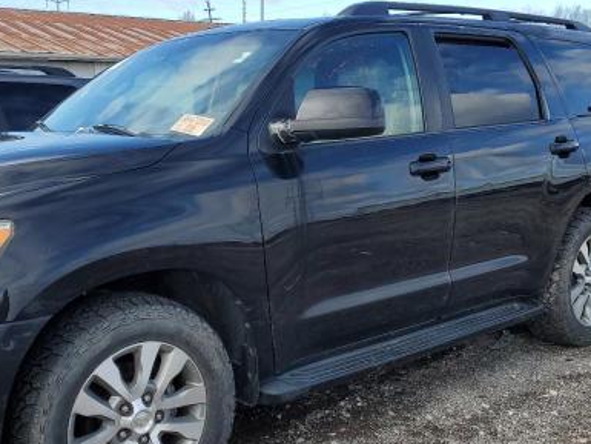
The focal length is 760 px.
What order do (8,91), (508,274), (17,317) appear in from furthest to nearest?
(8,91) > (508,274) > (17,317)

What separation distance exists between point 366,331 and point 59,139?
1.55 m

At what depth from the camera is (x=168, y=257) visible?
8.59ft

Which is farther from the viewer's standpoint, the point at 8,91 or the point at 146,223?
the point at 8,91

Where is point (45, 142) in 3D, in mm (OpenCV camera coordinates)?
(-973, -312, 2909)

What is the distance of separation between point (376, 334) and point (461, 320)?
680mm

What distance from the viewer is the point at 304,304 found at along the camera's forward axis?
3.08 m

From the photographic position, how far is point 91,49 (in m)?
20.3

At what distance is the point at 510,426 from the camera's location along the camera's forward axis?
368 centimetres

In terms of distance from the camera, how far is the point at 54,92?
19.3 ft

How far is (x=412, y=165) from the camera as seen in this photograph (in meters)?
3.50

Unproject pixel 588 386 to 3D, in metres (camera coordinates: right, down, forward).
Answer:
(1.60, 0.90, 4.23)

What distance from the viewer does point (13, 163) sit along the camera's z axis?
251 cm

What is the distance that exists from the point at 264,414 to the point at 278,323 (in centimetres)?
93

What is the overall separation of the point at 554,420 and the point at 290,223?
1784 millimetres

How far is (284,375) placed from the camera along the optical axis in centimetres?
308

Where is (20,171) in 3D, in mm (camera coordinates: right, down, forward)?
(-906, -169, 2456)

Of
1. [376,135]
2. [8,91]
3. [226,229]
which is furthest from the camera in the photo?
[8,91]

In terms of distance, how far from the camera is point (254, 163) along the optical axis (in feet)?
9.59

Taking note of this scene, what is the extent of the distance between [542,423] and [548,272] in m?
1.02

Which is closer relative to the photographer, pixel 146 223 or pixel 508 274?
pixel 146 223

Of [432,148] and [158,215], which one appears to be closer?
[158,215]

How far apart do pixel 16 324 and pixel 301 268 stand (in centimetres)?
119
